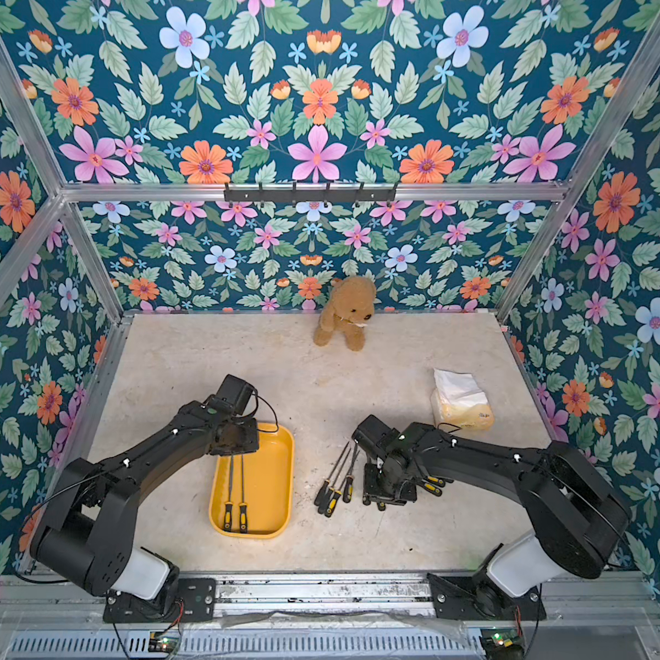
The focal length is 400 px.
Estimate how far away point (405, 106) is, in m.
0.82
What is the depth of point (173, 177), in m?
0.94
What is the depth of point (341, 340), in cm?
115.4
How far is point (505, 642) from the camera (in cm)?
73.0
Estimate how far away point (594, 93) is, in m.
0.81
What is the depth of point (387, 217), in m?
1.03
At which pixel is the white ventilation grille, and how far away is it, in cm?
(22, 645), 71.4 cm
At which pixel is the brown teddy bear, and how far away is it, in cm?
(348, 309), 101.8 cm
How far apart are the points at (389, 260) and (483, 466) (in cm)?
71.8
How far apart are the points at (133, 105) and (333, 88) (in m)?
0.40
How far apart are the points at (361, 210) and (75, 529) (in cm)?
89.4
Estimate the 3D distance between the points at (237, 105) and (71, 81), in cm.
32.1
